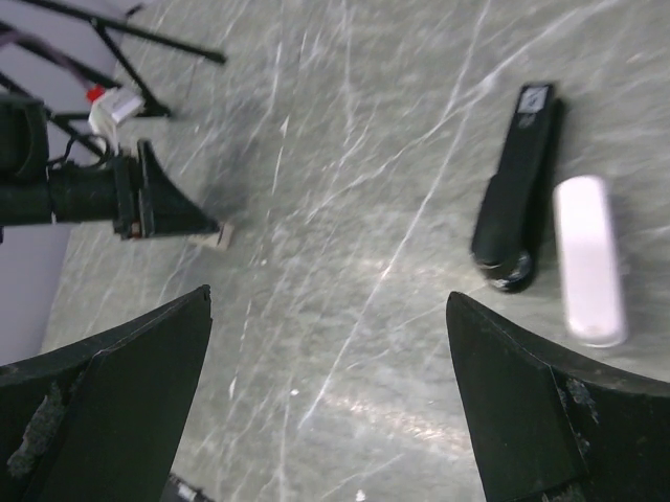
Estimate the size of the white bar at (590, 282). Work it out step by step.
Physical size ~ 10.5 cm
Edge pixels: (578, 177), (598, 347)
Apparent size = sqrt((598 - 578)**2 + (347 - 177)**2) = 171 px
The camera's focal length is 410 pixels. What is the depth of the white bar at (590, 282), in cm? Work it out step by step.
Distance from the camera = focal length * physical size / apparent size = 410 * 10.5 / 171 = 25.2 cm
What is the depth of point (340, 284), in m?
0.39
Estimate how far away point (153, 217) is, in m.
0.42
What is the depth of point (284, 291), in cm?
42.9
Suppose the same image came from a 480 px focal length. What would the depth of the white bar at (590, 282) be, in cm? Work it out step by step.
Distance from the camera = focal length * physical size / apparent size = 480 * 10.5 / 171 = 29.5 cm
